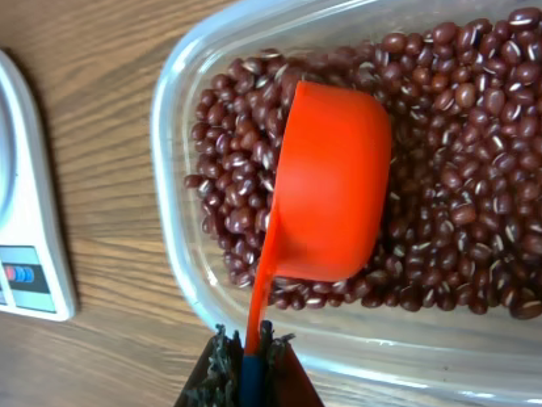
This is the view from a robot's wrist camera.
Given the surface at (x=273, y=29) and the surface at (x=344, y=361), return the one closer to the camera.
The surface at (x=273, y=29)
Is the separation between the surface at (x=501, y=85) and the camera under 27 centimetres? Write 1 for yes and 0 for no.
1
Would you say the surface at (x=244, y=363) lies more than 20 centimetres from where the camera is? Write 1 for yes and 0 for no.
0
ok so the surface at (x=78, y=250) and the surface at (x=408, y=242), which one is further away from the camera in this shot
The surface at (x=78, y=250)
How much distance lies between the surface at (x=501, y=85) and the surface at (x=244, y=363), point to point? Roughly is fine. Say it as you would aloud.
Twelve centimetres
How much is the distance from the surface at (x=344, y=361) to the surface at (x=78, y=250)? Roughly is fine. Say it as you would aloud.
Twenty-one centimetres
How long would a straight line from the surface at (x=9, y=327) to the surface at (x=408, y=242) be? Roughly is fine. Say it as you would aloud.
Thirty-nine centimetres
